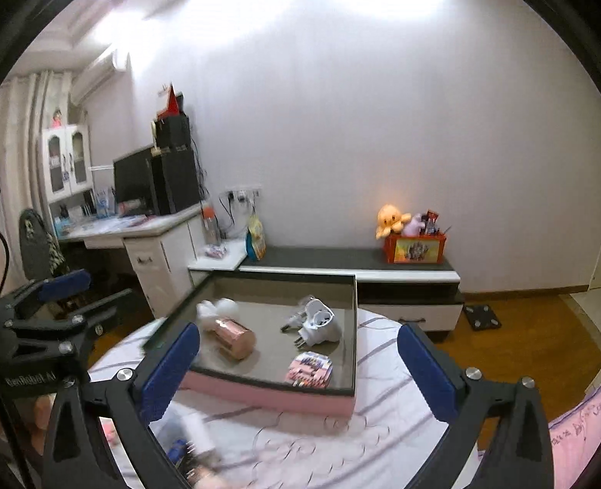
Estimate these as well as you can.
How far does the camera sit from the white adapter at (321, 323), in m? The depth is 0.32 meters.
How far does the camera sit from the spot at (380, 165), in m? The depth is 1.19 meters.
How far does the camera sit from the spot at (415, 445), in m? The depth is 0.16 meters.
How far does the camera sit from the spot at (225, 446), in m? The depth is 0.17 meters.
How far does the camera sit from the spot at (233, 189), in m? The depth is 1.39 meters.
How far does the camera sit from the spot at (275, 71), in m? The depth is 1.08 meters.
